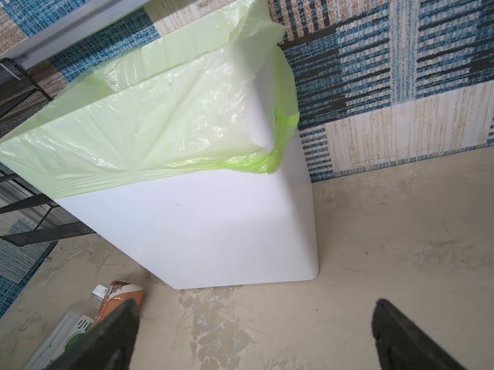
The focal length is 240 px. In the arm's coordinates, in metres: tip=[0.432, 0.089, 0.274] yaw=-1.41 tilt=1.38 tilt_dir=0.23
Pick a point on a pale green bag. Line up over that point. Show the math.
Pale green bag: at (145, 119)
Going straight down, the gripper lands: below the image
Offset right in the image ≈ -0.073 m
Offset up in the image ≈ 0.135 m
Image right, in the arm's axes = (cos(yaw), sin(yaw)) = (cos(-1.41), sin(-1.41)) = (0.160, -0.987)
Image up, in the arm's axes = (-sin(yaw), cos(yaw)) = (0.987, 0.160)
Move = offset right * image right + offset up * image up = -0.073 * (0.160, -0.987) + 0.135 * (0.987, 0.160) = (0.122, 0.094) m
Target = tip + move = (0.432, 0.089) + (0.122, 0.094) = (0.554, 0.183) m
Length of the move = sqrt(0.122^2 + 0.094^2) = 0.154 m
Lined up before moving (within 0.02 m)? 0.154 >= 0.02, so no
